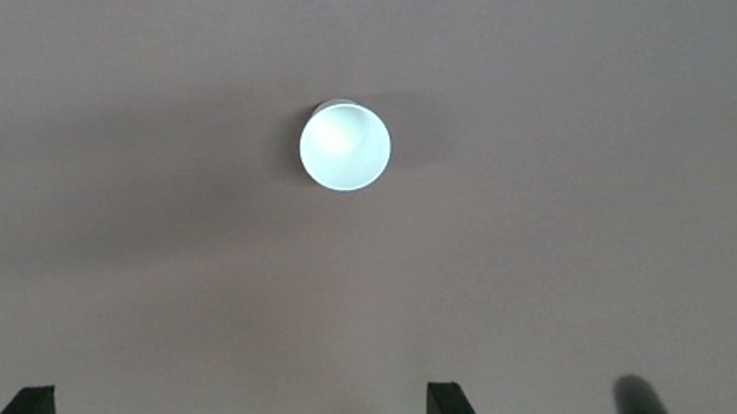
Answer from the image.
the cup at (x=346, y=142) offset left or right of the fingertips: Right: 2.8 inches
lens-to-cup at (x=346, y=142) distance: 22.0 inches
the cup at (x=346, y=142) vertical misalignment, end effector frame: Up: 1.3 inches
